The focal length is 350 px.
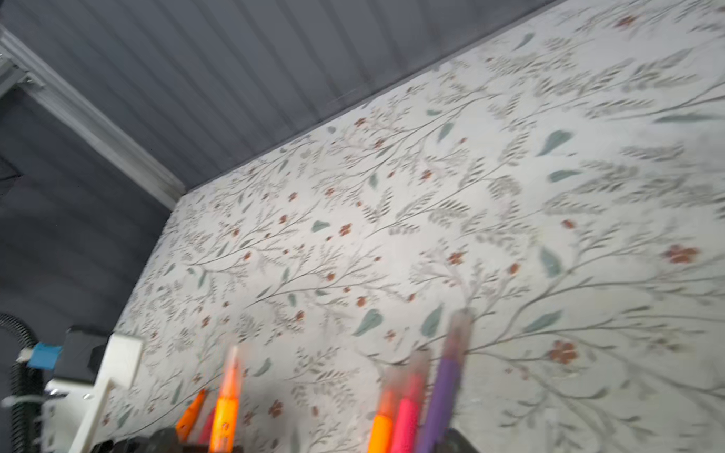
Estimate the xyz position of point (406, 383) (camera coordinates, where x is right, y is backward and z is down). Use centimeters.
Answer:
(3.1, -27.1, 11.2)

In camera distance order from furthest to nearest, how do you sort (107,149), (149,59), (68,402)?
(107,149) > (149,59) > (68,402)

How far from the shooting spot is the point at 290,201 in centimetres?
52.6

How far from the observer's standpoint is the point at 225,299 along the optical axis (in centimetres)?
47.0

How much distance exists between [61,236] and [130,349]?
581 mm

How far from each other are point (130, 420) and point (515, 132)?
56.8cm

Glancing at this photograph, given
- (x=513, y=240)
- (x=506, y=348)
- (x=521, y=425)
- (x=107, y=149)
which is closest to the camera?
(x=521, y=425)

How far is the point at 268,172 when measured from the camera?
62.0 cm

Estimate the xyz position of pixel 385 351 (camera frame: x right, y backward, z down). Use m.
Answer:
(0.018, -0.308, 0.102)

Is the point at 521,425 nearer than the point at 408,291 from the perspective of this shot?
Yes

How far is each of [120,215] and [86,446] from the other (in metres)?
0.660

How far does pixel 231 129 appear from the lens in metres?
0.692

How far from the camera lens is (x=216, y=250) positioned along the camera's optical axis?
1.846 feet

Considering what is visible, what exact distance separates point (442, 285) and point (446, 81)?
28.3 cm

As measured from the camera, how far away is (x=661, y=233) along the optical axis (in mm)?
266

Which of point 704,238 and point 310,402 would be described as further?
point 310,402

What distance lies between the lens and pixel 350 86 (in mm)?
607

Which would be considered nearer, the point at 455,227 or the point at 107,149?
the point at 455,227

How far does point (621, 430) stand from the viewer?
0.704ft

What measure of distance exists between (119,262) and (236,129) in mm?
362

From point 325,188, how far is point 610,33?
33.1 centimetres

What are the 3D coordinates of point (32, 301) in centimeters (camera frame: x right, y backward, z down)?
(-57.7, -53.0, 12.2)

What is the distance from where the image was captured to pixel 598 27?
1.331 ft
